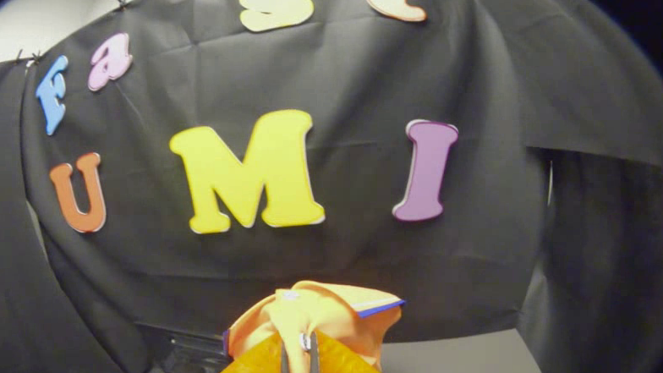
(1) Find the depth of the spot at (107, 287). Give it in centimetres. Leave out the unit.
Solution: 69.3
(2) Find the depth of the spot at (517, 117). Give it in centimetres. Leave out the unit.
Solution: 55.8
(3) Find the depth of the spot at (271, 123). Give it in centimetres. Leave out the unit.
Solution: 59.4
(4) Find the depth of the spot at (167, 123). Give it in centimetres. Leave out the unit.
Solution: 59.3
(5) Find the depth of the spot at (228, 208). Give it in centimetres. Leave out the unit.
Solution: 64.0
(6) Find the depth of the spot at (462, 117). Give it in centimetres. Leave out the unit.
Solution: 60.5
